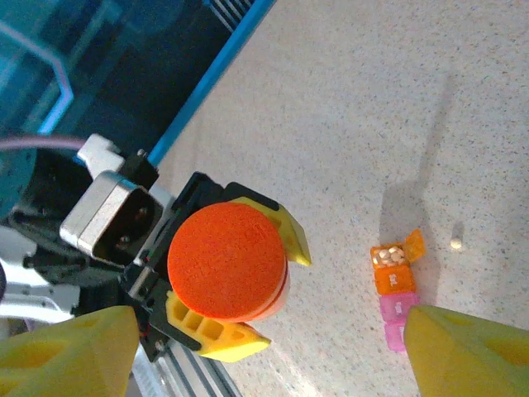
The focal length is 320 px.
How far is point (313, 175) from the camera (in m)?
0.496
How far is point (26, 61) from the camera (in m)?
0.568
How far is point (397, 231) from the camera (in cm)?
39.8
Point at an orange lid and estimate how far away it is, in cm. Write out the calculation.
Pixel: (226, 260)
Endpoints: (169, 280), (281, 243)
Span in the image = sqrt((281 - 169)^2 + (280 - 243)^2) = 118 px
Actual span: about 4.8 cm
Distance from the camera = focal length * actual span / span in the image = 320 * 4.8 / 118 = 13.0 cm
